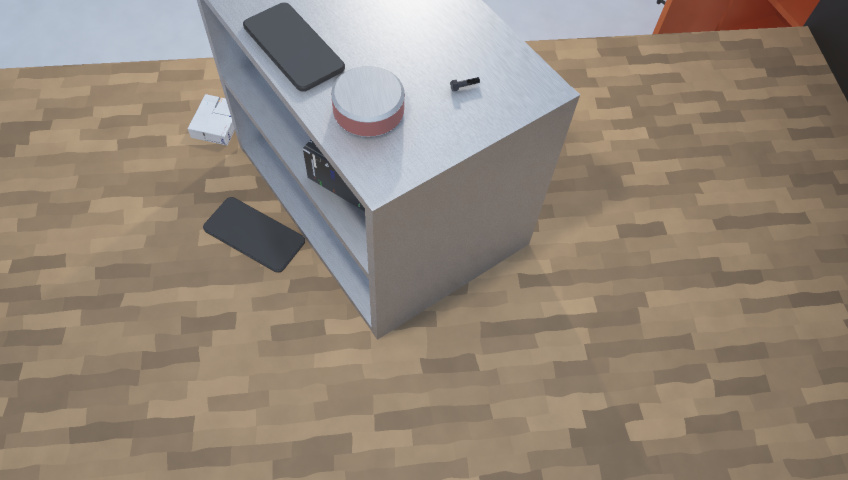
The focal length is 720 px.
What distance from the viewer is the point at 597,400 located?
1.07 meters

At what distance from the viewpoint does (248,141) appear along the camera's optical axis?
1.26 metres

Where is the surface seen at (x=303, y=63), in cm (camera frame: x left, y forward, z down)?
(14.8, 87.9, -21.7)

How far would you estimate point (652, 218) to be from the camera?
48.88 inches

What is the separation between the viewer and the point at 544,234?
47.88 inches

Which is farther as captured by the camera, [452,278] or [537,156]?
[452,278]

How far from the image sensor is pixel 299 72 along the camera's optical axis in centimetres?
87.1

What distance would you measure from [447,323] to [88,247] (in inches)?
23.51

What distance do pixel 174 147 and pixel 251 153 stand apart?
0.14 metres

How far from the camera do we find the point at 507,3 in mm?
2457

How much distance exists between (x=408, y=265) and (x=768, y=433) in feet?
1.96

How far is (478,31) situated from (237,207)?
0.52 m

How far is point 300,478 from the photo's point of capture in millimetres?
1001

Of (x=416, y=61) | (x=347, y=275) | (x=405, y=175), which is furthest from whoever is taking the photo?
(x=347, y=275)

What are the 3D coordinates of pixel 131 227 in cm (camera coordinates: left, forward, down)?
(48.6, 118.9, -2.1)

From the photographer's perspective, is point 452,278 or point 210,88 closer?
point 452,278

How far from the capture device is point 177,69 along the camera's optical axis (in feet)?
4.48
